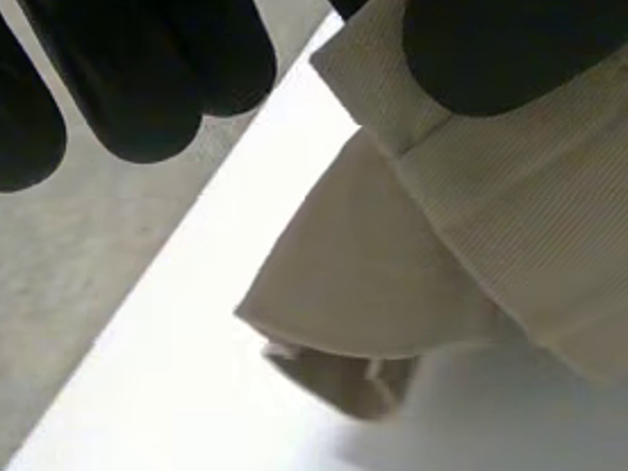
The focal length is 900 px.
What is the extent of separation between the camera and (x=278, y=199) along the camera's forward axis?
0.42 meters

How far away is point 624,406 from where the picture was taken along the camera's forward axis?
0.18 meters

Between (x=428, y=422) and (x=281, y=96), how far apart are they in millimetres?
352

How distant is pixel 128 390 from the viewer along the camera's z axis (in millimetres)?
410

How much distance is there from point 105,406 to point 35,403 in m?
0.10

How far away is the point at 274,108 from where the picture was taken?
21.27 inches

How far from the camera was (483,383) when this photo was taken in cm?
21.8

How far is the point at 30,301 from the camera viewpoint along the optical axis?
49.9 centimetres

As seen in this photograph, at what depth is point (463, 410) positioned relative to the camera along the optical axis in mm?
217

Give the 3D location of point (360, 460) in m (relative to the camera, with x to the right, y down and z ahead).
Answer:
(0.011, 0.057, 0.235)

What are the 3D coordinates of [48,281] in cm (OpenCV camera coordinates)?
(-15.2, 2.6, 50.5)

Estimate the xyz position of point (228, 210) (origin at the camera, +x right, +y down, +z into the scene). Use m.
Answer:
(-0.046, -0.014, 0.476)

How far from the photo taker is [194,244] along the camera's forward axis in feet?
1.59

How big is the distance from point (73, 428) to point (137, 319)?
0.07 metres

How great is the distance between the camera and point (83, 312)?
513 millimetres
